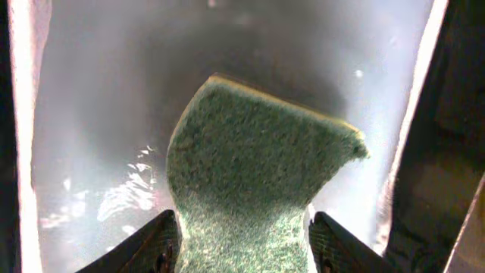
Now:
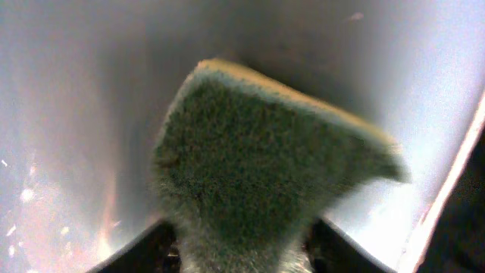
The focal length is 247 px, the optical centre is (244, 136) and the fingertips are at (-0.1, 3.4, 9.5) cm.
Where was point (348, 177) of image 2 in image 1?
[318, 157]
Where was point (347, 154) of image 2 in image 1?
[313, 138]
